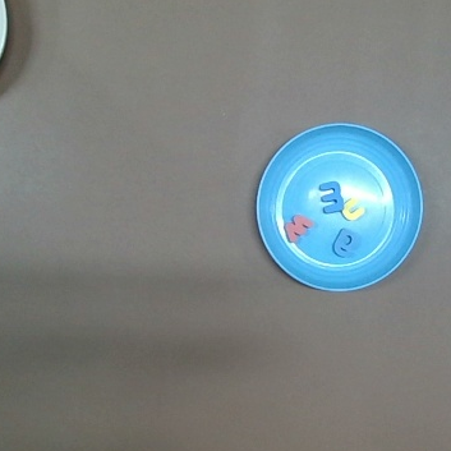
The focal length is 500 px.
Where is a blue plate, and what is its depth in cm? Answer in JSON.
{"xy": [339, 201], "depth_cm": 60.3}
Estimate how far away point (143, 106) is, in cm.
59.2
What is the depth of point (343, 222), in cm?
60.6
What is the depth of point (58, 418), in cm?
64.2
